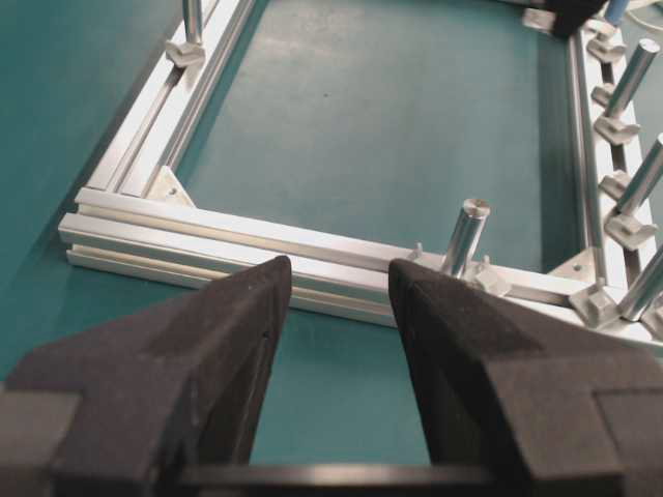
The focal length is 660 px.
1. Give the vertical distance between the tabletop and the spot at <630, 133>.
Its height is 29 mm.
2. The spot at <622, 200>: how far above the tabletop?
It's 35 mm up.
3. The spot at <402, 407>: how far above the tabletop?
It's 0 mm up.
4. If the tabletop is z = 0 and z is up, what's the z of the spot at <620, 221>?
Its height is 30 mm.
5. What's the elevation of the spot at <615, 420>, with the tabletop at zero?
Its height is 242 mm.
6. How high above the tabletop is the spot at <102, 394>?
Its height is 237 mm.
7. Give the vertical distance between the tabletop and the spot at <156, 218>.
It's 27 mm up.
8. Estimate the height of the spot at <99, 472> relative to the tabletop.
It's 240 mm up.
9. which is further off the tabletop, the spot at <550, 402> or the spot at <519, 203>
The spot at <550, 402> is higher.
